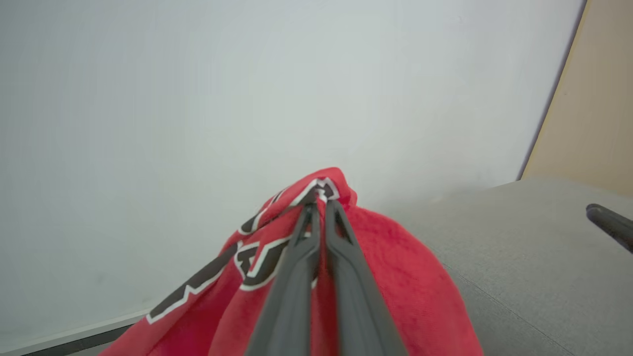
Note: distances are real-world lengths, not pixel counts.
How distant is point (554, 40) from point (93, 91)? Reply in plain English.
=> That's roughly 179.7 centimeters.
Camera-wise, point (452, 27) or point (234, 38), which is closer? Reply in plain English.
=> It's point (234, 38).
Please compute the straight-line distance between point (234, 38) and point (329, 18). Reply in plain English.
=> I get 23.6 centimeters.
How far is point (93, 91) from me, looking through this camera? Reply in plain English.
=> Close to 40.8 centimeters.
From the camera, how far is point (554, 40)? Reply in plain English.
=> It's 110.4 centimeters away.
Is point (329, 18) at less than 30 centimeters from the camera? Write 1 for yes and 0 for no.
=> 0
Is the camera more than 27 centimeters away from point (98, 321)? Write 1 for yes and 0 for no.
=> 1
